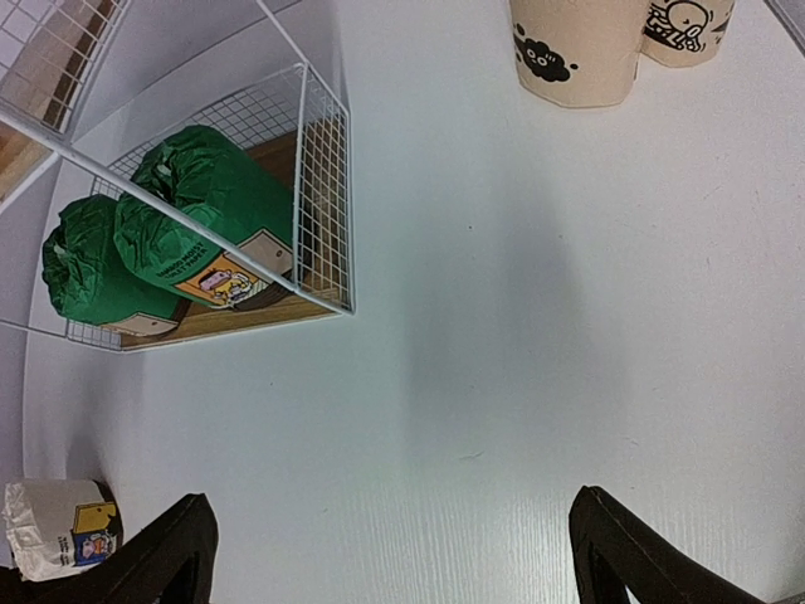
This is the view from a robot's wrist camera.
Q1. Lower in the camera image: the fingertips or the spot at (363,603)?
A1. the spot at (363,603)

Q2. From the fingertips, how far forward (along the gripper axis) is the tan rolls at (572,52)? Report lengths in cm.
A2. 23.3

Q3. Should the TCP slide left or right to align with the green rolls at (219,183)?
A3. left

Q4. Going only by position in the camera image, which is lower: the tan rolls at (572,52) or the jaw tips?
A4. the jaw tips

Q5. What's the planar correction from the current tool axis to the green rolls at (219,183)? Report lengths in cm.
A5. left by 10.4 and up by 4.5

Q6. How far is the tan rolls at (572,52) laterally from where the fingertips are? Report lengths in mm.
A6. right by 126

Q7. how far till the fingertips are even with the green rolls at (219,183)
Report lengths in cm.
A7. 19.2

